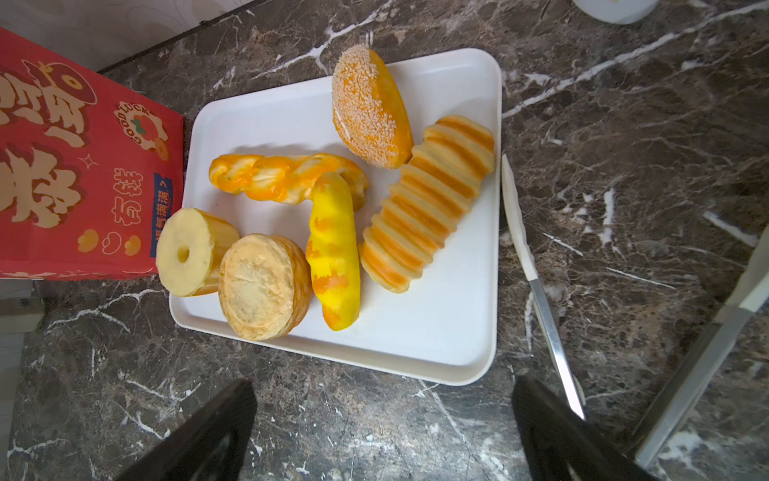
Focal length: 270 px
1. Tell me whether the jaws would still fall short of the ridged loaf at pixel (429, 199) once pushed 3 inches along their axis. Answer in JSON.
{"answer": true}
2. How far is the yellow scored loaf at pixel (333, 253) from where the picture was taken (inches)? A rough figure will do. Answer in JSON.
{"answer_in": 8}
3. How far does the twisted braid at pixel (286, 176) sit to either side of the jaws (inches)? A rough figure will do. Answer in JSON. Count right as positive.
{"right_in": -4}
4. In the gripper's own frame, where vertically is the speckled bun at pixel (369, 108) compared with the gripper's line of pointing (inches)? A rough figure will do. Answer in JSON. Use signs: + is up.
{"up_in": 3}
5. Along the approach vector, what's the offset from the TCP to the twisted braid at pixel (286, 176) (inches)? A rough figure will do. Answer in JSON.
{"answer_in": 8}
